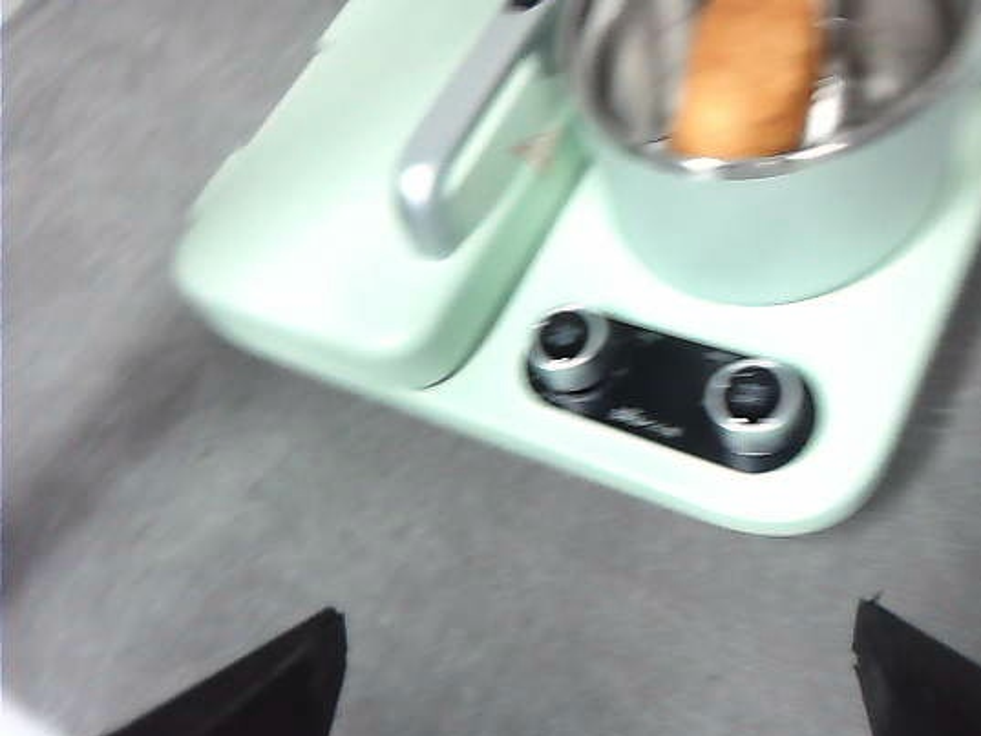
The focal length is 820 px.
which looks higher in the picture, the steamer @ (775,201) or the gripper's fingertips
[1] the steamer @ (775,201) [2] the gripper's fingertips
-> 1
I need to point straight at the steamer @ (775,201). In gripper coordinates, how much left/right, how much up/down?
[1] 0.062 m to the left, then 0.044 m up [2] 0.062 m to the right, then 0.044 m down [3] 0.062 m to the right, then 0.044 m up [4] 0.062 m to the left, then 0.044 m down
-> 3
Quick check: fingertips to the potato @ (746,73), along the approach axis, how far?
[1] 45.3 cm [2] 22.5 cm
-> 2
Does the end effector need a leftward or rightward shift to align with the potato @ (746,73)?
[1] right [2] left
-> 1
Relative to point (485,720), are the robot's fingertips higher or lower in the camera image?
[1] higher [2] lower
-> 1
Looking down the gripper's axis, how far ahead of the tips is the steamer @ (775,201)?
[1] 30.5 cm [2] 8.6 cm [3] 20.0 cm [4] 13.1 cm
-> 3
